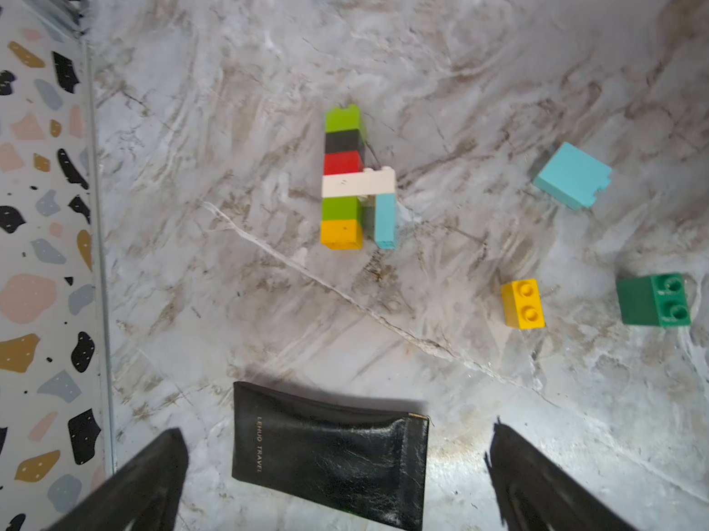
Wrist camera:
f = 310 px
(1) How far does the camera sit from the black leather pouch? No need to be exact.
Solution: 10 inches
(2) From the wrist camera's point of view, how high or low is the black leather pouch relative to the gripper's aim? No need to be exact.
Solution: 6 inches down
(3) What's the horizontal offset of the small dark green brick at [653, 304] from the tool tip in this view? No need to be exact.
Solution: 8 inches to the right
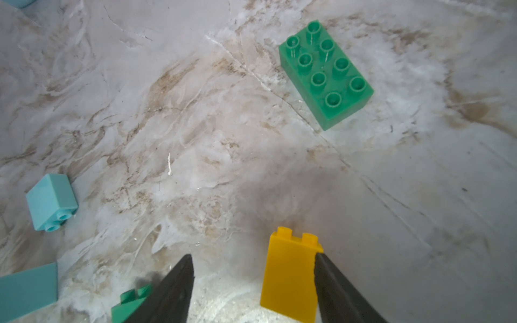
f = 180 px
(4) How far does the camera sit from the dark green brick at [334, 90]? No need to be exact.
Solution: 5 inches
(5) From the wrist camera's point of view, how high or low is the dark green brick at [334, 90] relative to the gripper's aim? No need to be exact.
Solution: 3 inches up
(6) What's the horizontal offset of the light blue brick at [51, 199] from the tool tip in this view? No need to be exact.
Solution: 7 inches to the left
